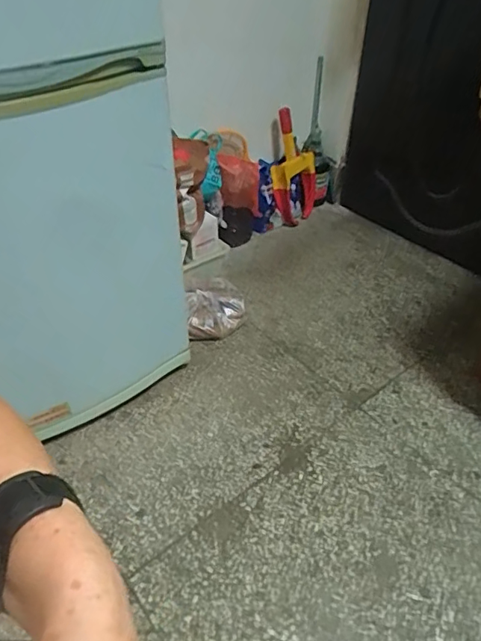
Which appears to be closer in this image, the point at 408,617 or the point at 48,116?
the point at 408,617

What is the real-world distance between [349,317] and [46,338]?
887 mm

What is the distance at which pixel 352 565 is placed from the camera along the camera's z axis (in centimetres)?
100.8

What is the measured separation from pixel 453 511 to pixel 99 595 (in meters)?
1.06

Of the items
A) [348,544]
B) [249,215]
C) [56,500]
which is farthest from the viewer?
[249,215]

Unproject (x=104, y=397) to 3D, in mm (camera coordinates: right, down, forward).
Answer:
(-359, 203, 1315)

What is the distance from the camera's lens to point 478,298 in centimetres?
137.2

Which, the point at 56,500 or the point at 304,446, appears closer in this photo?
the point at 56,500

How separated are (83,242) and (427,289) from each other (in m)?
1.07

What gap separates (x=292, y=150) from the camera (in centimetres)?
169.4

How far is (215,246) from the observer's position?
1.61m

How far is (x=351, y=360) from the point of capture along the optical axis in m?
1.42

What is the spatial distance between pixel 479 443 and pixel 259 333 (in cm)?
65.0

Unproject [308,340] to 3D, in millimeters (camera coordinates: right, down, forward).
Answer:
(201, 59, 1487)

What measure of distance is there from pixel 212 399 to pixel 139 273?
0.38 metres

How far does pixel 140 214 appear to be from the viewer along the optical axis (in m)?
1.13

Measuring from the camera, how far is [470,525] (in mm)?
1067

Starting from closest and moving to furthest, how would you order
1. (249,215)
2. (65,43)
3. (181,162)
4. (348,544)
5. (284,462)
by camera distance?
(65,43), (348,544), (284,462), (181,162), (249,215)

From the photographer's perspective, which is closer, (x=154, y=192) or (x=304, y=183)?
(x=154, y=192)

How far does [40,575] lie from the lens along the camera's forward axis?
0.782 ft

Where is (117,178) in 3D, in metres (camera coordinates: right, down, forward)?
(-0.271, -0.312, 1.100)

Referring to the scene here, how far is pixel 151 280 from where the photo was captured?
4.056 ft

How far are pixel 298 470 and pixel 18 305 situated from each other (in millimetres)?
805
